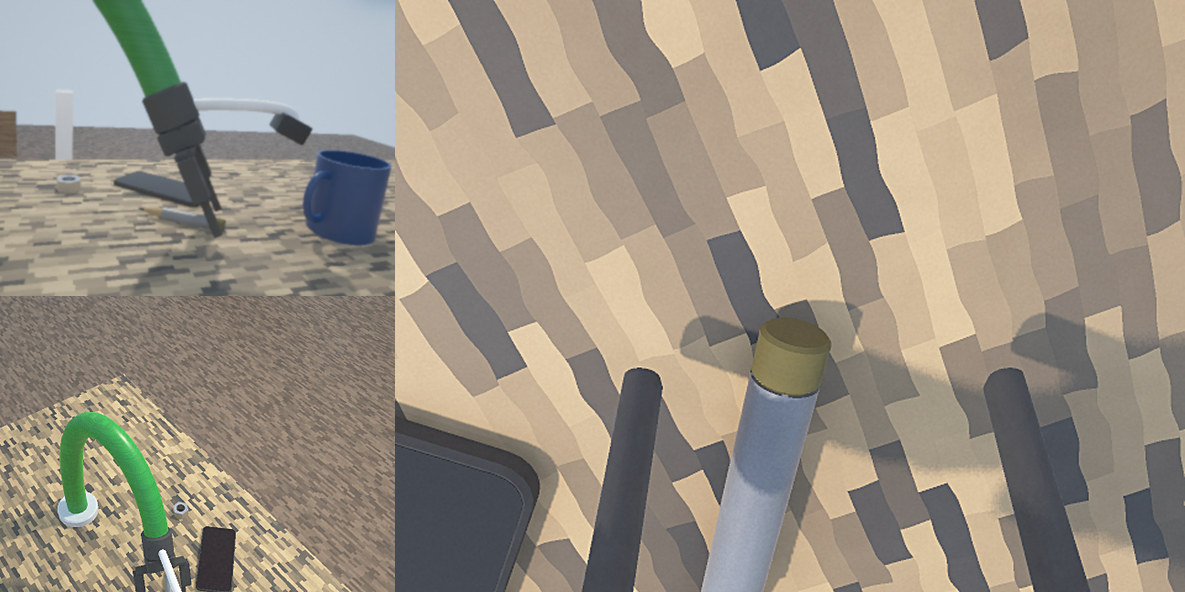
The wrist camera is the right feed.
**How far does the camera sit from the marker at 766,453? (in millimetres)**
135 millimetres

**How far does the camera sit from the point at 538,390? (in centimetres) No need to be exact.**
15 centimetres

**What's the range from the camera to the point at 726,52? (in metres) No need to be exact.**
0.12 metres

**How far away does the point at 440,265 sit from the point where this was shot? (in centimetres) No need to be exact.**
13 centimetres

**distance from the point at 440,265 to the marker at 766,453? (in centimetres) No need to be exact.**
8 centimetres

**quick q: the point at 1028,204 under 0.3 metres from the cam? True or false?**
true

